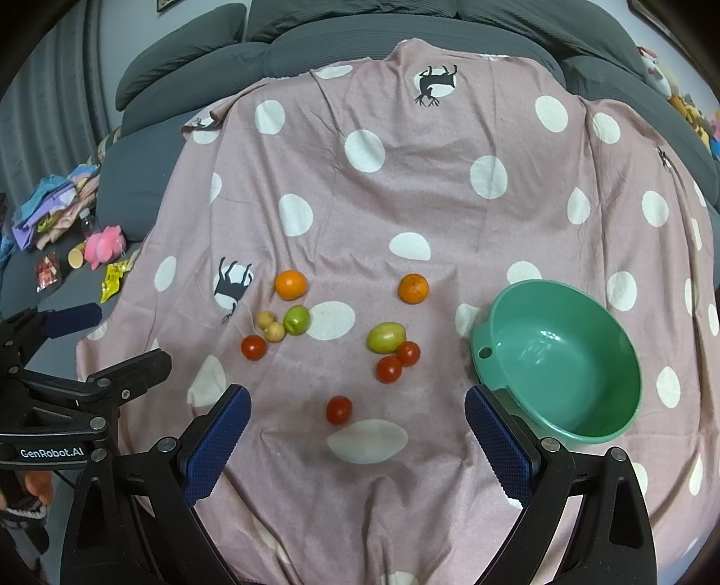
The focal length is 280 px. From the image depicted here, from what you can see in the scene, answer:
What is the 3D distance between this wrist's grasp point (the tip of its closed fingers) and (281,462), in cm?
13.8

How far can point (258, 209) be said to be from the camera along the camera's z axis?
0.40m

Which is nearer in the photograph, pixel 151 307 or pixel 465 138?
pixel 465 138

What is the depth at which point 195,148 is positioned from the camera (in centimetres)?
42.8

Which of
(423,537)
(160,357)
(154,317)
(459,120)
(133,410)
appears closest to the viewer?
(160,357)

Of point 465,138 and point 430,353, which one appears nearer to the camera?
point 430,353

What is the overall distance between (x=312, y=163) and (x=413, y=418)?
0.40 m

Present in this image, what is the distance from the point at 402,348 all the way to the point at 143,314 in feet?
1.41

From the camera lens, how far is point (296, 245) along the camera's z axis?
0.41 metres

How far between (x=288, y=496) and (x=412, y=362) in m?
0.18

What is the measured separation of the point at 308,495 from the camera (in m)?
0.19

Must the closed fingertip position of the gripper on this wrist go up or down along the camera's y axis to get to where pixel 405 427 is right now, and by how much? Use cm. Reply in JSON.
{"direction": "down", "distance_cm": 7.4}

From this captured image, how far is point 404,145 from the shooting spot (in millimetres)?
356

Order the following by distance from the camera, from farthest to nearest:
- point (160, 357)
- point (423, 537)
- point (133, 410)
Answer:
point (133, 410)
point (423, 537)
point (160, 357)

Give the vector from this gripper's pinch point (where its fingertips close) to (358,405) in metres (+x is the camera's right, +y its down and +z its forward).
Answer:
(-0.001, 0.061, 0.140)

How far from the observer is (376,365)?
0.952 feet

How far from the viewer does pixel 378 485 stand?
0.651 ft

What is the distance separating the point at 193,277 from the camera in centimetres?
38.2

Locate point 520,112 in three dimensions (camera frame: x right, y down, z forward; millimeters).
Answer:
(249, -302, 291)

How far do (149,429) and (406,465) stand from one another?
286 millimetres

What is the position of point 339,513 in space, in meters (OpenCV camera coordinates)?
(-0.016, 0.169, 0.184)

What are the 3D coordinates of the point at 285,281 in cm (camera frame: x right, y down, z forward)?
(-10.0, -3.7, 37.0)

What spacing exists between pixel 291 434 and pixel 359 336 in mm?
149

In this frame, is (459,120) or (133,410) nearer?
(133,410)

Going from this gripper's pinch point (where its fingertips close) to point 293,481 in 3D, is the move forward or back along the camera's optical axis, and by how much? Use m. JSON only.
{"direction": "forward", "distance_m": 0.067}

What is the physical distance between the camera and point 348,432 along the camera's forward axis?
0.24m
